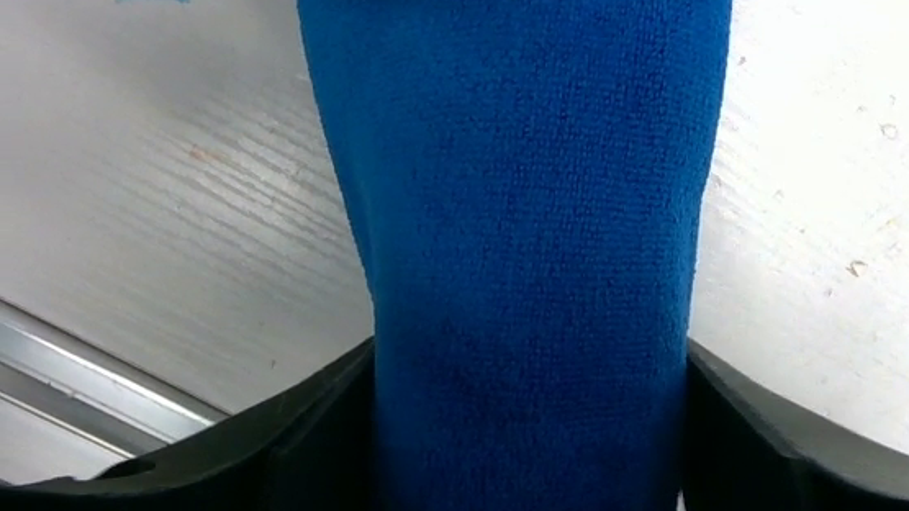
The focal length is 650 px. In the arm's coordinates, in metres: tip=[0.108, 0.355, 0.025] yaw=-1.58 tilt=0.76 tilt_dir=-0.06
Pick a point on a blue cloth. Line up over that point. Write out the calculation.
Blue cloth: pixel (516, 41)
Where the gripper would land: (529, 351)
Offset right in the picture ≈ -0.004 m
Offset up in the picture ≈ 0.060 m
Picture right, in the arm's axes = (cos(yaw), sin(yaw)) = (cos(-1.58), sin(-1.58)) = (-0.009, -1.000)
Picture up, in the arm's axes = (-sin(yaw), cos(yaw)) = (1.000, -0.009)
Move = offset right · picture right + offset up · picture up = -0.004 · (-0.009, -1.000) + 0.060 · (1.000, -0.009) = (0.060, 0.003) m
Target = tip + move = (0.108, 0.355) + (0.060, 0.003) = (0.168, 0.358) m
Length of the move = √(0.060² + 0.003²) = 0.060 m
Lined up to begin with (within 0.02 m)? 0.060 ≥ 0.02, so no
